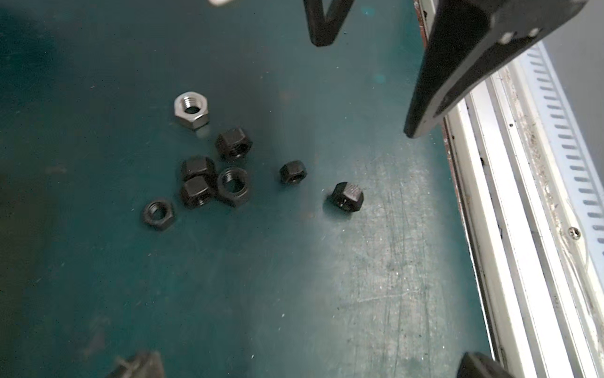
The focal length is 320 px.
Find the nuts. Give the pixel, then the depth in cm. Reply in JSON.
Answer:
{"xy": [197, 168], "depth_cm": 21.5}

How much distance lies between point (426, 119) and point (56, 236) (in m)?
0.228

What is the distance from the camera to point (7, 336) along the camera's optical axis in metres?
0.179

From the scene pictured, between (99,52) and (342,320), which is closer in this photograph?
(342,320)

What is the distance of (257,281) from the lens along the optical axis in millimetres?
210

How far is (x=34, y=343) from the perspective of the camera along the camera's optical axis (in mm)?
179

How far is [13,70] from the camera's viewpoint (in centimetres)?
24.3

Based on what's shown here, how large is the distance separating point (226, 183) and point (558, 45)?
40.1 centimetres

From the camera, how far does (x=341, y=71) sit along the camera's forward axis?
29.4 centimetres

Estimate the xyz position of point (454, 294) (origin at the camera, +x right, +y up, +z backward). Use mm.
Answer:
(111, -72, -226)

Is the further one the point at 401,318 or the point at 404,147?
the point at 404,147

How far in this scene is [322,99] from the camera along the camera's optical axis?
0.277 metres

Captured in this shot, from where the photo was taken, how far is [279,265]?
0.216 meters

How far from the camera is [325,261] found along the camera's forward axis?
0.727ft

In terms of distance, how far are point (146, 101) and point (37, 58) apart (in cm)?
8.8

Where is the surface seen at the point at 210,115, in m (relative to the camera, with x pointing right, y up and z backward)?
(-0.073, 0.055, -0.255)

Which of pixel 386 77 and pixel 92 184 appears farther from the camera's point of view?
pixel 386 77

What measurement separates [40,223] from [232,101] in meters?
0.151
